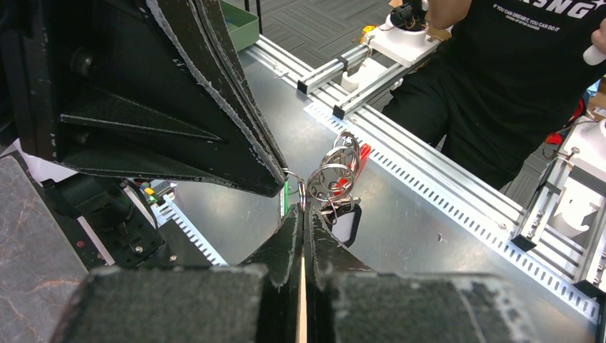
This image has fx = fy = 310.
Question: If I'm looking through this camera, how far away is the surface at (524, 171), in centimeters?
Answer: approximately 167.6 cm

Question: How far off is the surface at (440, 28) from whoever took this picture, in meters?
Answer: approximately 0.757 m

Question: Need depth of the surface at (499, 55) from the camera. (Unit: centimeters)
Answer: approximately 70.9 cm

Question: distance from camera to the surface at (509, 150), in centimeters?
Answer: approximately 81.9 cm

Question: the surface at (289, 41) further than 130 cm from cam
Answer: yes

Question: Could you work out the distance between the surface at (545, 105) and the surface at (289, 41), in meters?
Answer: approximately 1.838 m

